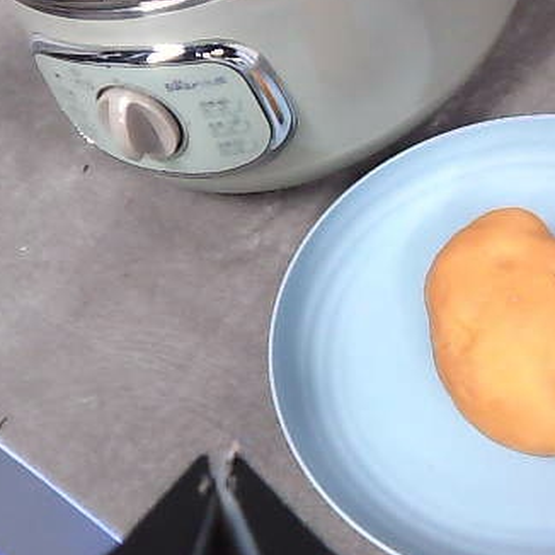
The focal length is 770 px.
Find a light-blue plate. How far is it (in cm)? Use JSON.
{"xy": [360, 378], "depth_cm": 33.2}
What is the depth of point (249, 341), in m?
0.36
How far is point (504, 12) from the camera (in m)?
0.35
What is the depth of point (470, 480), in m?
0.30
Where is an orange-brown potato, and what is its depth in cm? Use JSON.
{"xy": [523, 332], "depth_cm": 25.8}
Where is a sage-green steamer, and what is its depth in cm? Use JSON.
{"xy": [343, 57], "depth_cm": 30.5}
